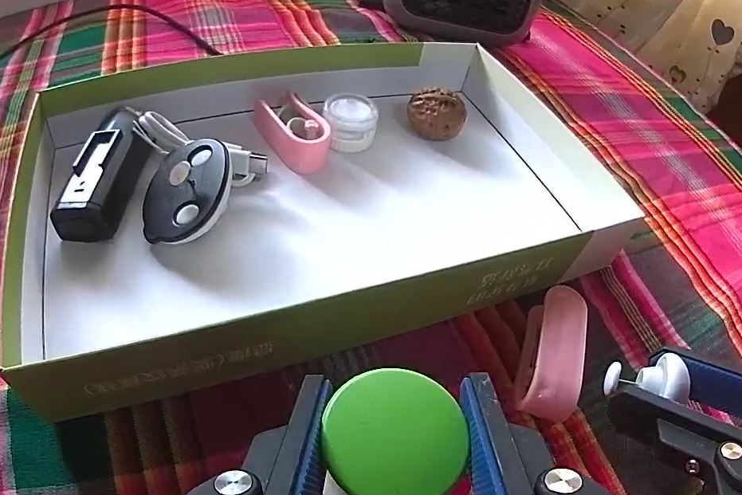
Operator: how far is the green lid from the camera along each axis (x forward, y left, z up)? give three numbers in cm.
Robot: 9.9, 0.0, -3.8
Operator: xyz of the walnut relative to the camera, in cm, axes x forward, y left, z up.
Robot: 23.7, -2.1, 7.6
